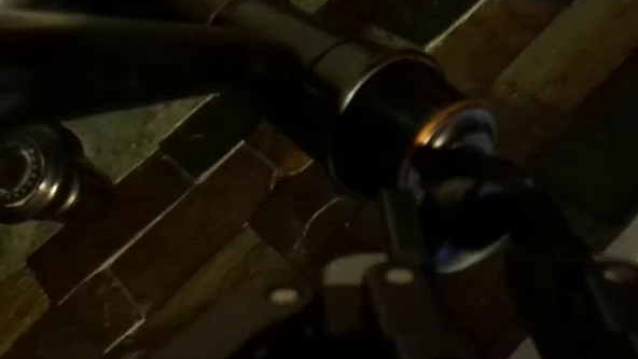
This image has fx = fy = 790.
In this picture, how far from the camera is the spot at pixel [435, 305]?
=> Roughly 4.7 in.
I'd like the distance from the camera to the spot at pixel [200, 251].
=> The spot at pixel [200, 251] sits about 15.8 in away.
What is the distance between the spot at pixel [200, 251] and the spot at pixel [182, 110], measured point to point?
=> About 4.1 in, straight-line.
what depth is the spot at pixel [437, 347] at
=> Roughly 4.0 in.
From where this photo was taken, how far away is the spot at pixel [272, 19]?
=> The spot at pixel [272, 19] sits about 12.1 in away.
